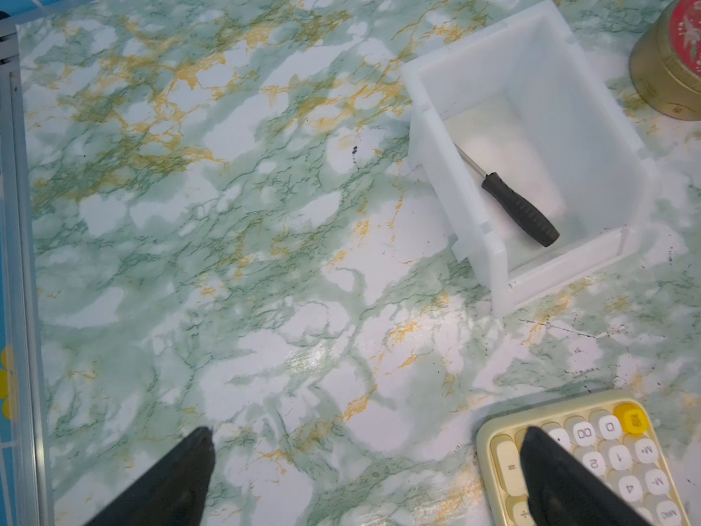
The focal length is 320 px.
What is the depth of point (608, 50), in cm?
30.6
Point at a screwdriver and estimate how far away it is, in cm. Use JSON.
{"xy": [522, 210], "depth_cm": 26.4}
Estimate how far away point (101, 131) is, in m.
0.32
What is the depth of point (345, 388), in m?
0.27
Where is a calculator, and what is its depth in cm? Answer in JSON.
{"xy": [600, 426], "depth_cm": 22.7}
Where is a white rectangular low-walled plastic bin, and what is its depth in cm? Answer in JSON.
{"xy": [509, 95], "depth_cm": 29.7}
